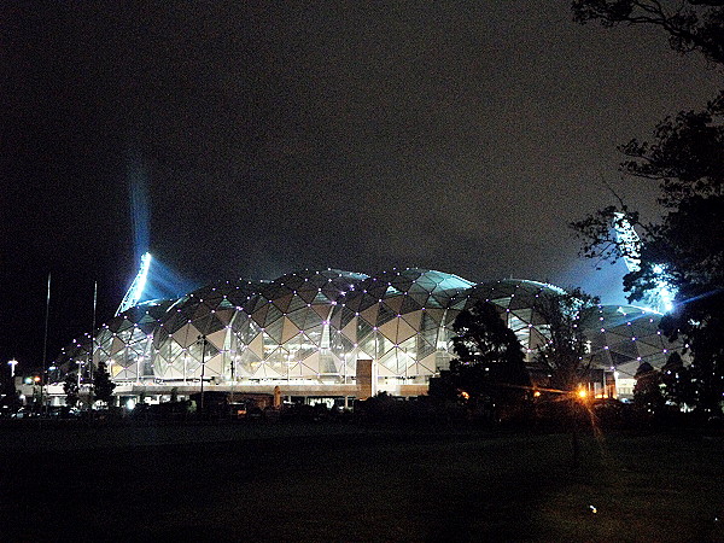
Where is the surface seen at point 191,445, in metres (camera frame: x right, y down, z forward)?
(-5.89, 6.02, 26.66)

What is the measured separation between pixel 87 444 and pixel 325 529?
2010 cm

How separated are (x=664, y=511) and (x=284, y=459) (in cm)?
1119

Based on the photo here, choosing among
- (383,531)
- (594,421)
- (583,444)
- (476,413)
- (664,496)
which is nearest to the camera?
(383,531)

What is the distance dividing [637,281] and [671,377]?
2879 cm

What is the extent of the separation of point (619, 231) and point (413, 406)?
126ft

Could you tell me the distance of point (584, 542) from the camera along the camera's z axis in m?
9.65

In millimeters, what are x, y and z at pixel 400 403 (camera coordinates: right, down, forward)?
(2638, 9169, 53594)

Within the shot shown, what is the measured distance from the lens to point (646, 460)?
20.9 metres

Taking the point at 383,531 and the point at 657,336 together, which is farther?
the point at 657,336

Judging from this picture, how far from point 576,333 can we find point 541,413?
482cm

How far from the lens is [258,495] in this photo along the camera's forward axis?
13.4 metres

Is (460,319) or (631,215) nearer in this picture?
(631,215)

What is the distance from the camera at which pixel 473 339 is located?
174 ft

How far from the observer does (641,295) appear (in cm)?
1550

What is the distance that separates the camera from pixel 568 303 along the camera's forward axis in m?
46.0

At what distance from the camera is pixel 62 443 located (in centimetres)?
2867

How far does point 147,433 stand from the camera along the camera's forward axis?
3603 centimetres

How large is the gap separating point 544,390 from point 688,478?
1107 inches

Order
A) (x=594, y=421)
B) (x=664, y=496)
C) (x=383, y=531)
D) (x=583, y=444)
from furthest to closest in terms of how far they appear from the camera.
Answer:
(x=594, y=421), (x=583, y=444), (x=664, y=496), (x=383, y=531)

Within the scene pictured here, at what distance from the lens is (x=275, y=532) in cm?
995

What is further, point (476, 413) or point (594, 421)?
point (476, 413)

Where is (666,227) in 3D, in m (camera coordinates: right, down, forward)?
(5.53, -0.80, 14.01)
